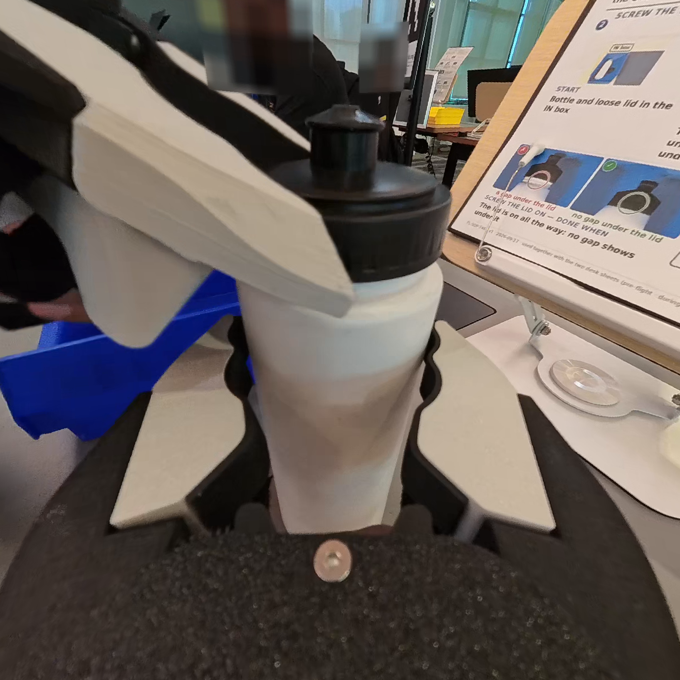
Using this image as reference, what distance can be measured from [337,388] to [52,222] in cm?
8.4

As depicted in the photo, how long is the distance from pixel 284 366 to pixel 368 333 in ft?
0.100

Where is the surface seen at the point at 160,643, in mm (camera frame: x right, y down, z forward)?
(-24, 40, 40)

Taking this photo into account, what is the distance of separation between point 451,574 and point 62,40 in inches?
4.54

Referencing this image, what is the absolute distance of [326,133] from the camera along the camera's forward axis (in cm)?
8.1

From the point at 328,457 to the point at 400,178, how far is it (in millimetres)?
99

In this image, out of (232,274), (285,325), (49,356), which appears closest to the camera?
(232,274)

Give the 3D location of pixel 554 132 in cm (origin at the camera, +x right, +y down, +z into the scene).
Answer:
(16.4, -15.8, 24.2)

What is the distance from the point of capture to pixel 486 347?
365 millimetres

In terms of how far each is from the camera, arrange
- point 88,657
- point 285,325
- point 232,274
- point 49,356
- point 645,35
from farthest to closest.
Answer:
point 645,35
point 49,356
point 285,325
point 232,274
point 88,657

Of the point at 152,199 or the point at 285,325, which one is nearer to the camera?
the point at 152,199

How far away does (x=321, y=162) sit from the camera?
0.279 ft

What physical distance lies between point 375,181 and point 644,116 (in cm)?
25.0

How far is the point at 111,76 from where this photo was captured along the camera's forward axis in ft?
0.195

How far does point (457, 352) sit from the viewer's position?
104 millimetres

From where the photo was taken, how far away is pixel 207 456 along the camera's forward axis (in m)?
0.068

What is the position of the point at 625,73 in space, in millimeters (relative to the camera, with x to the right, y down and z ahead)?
(194, -181, 216)

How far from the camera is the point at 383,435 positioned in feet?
0.399

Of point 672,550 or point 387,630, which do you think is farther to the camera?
point 672,550

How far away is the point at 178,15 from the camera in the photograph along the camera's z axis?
8.665ft

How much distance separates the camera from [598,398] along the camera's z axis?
0.985 feet

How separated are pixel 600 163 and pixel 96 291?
300 millimetres

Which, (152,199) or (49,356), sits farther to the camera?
(49,356)
